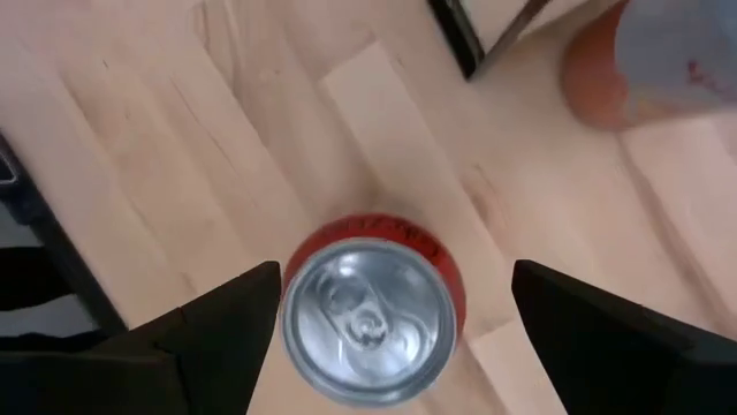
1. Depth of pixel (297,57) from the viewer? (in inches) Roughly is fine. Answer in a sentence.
Looking through the camera, pixel (297,57) is about 9in away.
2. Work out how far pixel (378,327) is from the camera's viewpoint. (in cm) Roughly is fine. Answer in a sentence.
Pixel (378,327) appears at a camera distance of 10cm.
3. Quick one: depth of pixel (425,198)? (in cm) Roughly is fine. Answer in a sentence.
Seen from the camera, pixel (425,198) lies at a depth of 22cm.
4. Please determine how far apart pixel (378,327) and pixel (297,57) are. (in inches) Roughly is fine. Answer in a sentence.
The 3D distance between pixel (378,327) and pixel (297,57) comes to 7in.
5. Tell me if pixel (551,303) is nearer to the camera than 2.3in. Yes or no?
No
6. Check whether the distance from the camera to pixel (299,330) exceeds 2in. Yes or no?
Yes
